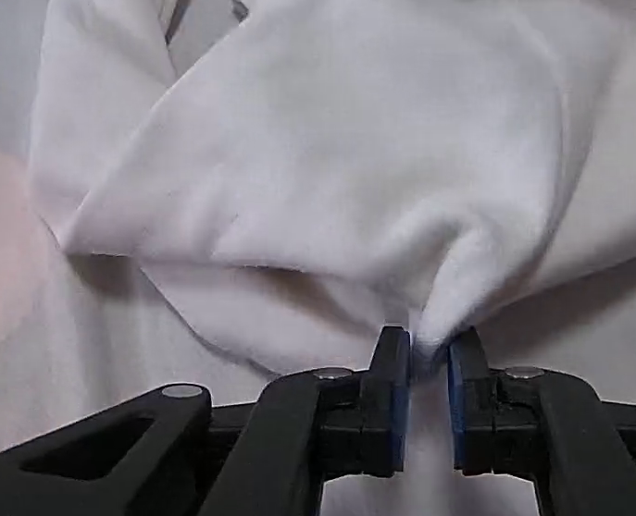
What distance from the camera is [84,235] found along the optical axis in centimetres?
18.0

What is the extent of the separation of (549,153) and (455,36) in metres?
0.041

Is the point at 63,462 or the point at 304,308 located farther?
the point at 304,308

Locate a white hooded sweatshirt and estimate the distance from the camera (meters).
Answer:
[525,6], 0.175 meters

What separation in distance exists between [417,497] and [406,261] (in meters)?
0.075

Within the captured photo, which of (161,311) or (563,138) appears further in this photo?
(161,311)

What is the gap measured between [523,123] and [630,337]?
3.17 inches

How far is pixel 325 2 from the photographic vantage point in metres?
0.178

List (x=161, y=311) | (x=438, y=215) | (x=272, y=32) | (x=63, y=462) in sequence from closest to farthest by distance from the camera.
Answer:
1. (x=63, y=462)
2. (x=438, y=215)
3. (x=272, y=32)
4. (x=161, y=311)

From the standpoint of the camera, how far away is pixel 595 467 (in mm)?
73

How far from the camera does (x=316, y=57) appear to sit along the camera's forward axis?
17.4 centimetres

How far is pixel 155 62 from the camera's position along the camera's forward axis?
0.678ft

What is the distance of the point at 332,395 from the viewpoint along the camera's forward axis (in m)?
0.103

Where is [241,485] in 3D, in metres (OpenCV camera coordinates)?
(-0.009, 0.026, 0.075)

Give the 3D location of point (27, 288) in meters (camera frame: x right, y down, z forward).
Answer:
(-0.094, 0.012, 0.208)

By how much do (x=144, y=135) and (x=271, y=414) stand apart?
0.106m

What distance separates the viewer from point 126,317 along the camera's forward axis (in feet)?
0.671

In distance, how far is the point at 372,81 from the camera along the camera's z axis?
0.556 feet
